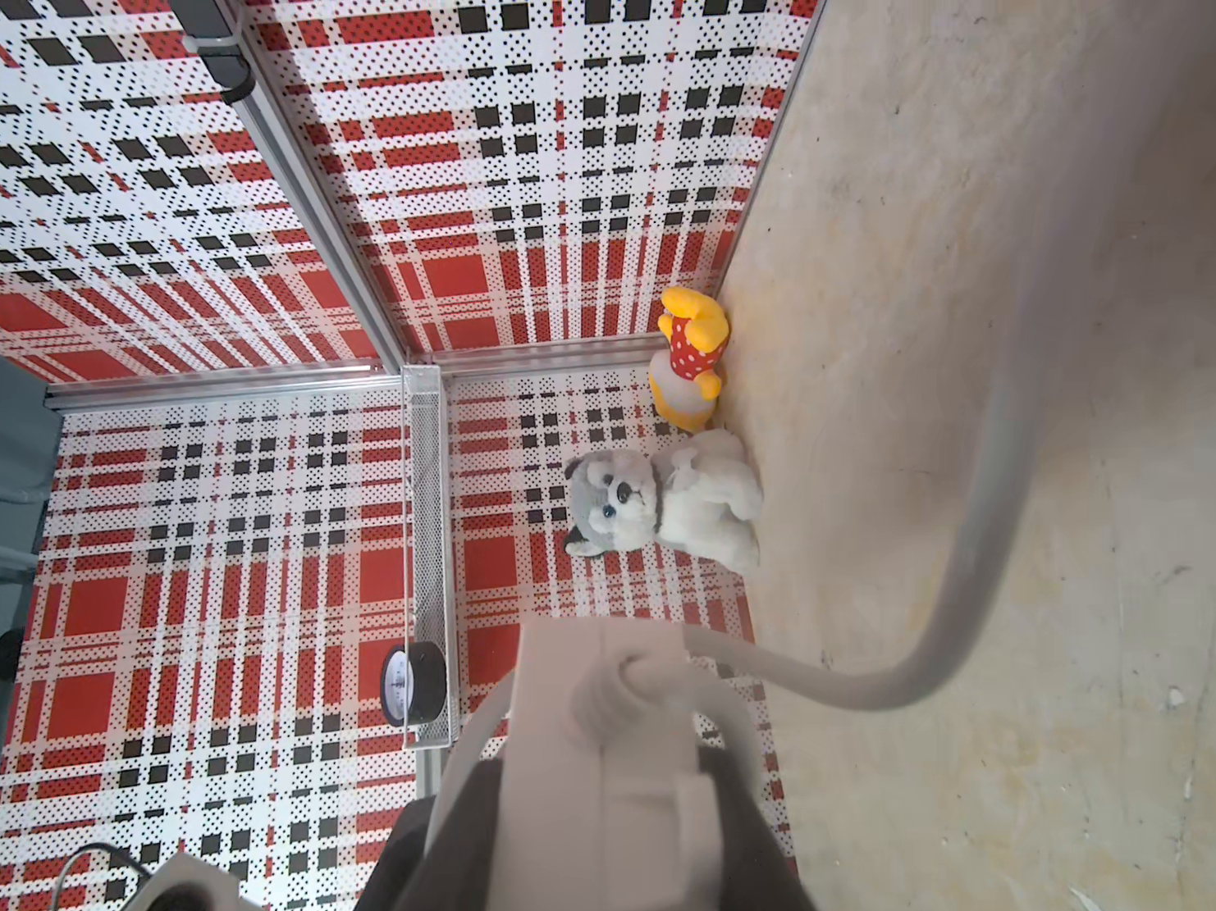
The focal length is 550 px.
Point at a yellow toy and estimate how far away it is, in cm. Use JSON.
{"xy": [685, 371], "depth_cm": 72.4}
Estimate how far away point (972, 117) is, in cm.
29.1
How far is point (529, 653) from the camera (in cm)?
9.8
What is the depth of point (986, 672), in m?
0.315
